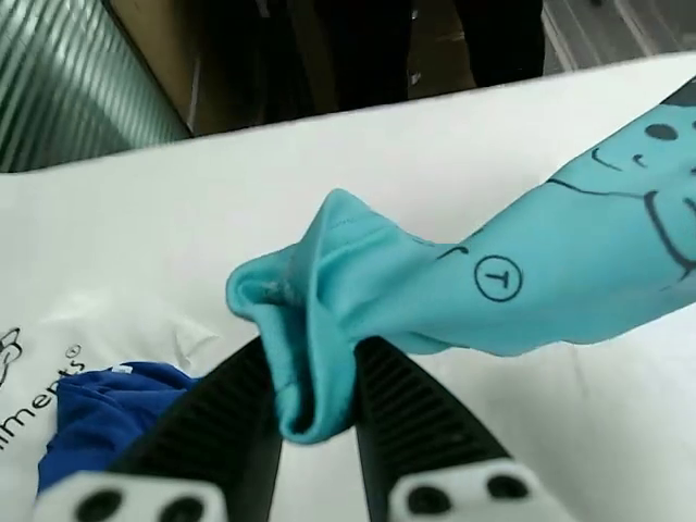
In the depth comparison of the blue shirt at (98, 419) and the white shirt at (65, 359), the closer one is the blue shirt.
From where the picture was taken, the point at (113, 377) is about 37 cm away.
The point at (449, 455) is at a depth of 8 cm.
